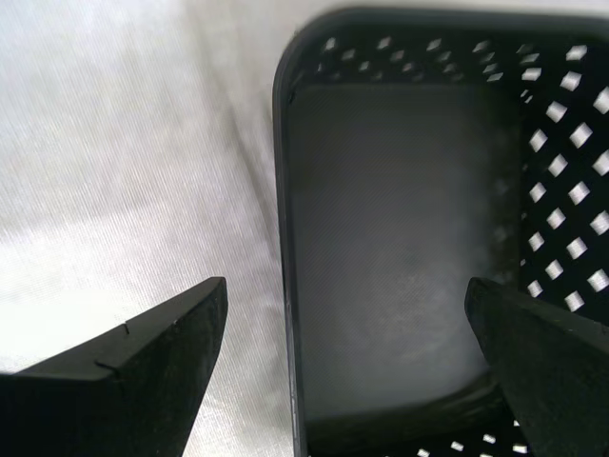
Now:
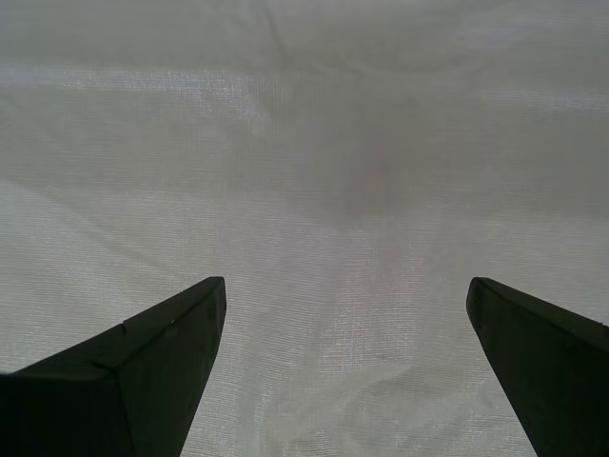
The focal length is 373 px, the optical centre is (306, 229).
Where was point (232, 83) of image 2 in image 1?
out of view
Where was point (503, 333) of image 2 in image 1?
on the gripper
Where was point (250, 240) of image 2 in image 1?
out of view
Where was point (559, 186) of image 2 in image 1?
out of view
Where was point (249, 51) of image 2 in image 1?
out of view
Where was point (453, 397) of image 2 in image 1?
out of view
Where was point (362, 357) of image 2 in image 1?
out of view
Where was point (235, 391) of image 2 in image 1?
out of view
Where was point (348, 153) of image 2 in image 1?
out of view
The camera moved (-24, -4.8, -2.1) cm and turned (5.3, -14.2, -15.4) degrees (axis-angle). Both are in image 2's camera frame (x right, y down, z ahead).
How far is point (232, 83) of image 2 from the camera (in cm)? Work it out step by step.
Match in image 1: out of view, so can't triangulate
Depth by eye ~ 21.9 cm
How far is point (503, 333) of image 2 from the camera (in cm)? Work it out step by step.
Match in image 1: it moves with the camera, so can't triangulate
Depth by eye ~ 8.8 cm
